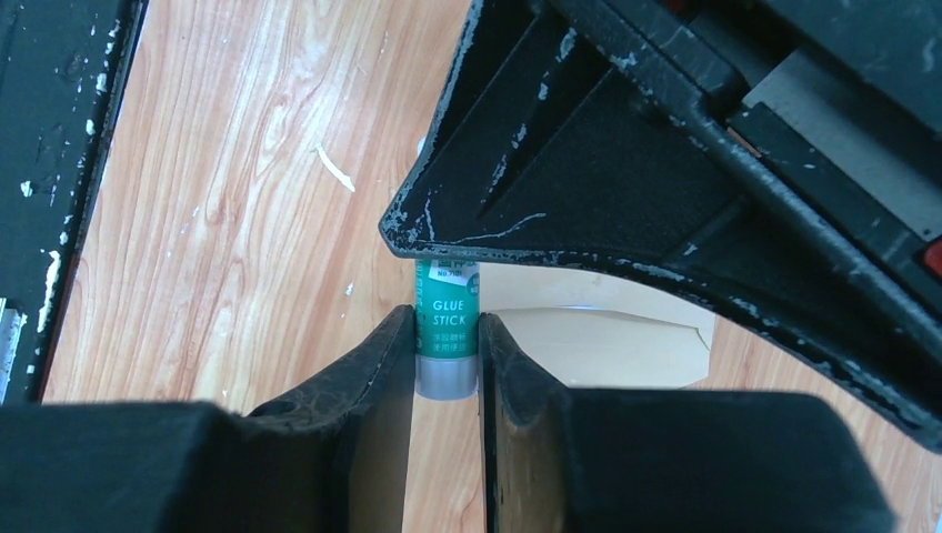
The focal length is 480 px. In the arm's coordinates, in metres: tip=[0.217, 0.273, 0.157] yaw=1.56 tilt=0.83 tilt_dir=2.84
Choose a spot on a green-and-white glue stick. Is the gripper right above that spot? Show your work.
Green-and-white glue stick: at (446, 278)
Spot straight below the gripper: (447, 321)
Error right in the picture ~ -0.004 m
Error up in the picture ~ 0.016 m
Picture right, in the arm's axes = (cos(yaw), sin(yaw)) = (cos(1.56), sin(1.56)) = (0.011, 1.000)
Picture up, in the arm's axes = (-sin(yaw), cos(yaw)) = (-1.000, 0.011)
Move = error right * picture right + error up * picture up = -0.004 * (0.011, 1.000) + 0.016 * (-1.000, 0.011) = (-0.016, -0.004) m
New position = tip + move = (0.217, 0.273) + (-0.016, -0.004) = (0.201, 0.269) m
Distance to move = sqrt((-0.016)**2 + (-0.004)**2) = 0.016 m
Lined up (within 0.02 m)? 0.016 < 0.02, so yes
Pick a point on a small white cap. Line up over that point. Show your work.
Small white cap: at (446, 376)
Spot straight below the gripper: (447, 321)
Error right in the picture ~ -0.004 m
Error up in the picture ~ -0.012 m
Picture right, in the arm's axes = (cos(yaw), sin(yaw)) = (cos(1.56), sin(1.56)) = (0.011, 1.000)
Picture up, in the arm's axes = (-sin(yaw), cos(yaw)) = (-1.000, 0.011)
Move = error right * picture right + error up * picture up = -0.004 * (0.011, 1.000) + (-0.012) * (-1.000, 0.011) = (0.012, -0.004) m
New position = tip + move = (0.217, 0.273) + (0.012, -0.004) = (0.229, 0.269) m
Distance to move = sqrt(0.012**2 + (-0.004)**2) = 0.013 m
Lined up before the move (within 0.02 m)? 0.013 < 0.02, so yes
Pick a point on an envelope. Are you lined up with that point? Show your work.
Envelope: at (613, 333)
Spot straight below the gripper: (447, 321)
Error right in the picture ~ 0.153 m
Error up in the picture ~ -0.046 m
Picture right, in the arm's axes = (cos(yaw), sin(yaw)) = (cos(1.56), sin(1.56)) = (0.011, 1.000)
Picture up, in the arm's axes = (-sin(yaw), cos(yaw)) = (-1.000, 0.011)
Move = error right * picture right + error up * picture up = 0.153 * (0.011, 1.000) + (-0.046) * (-1.000, 0.011) = (0.048, 0.152) m
New position = tip + move = (0.217, 0.273) + (0.048, 0.152) = (0.265, 0.425) m
Distance to move = sqrt(0.048**2 + 0.152**2) = 0.159 m
Lined up (within 0.02 m)? 0.159 >= 0.02, so no
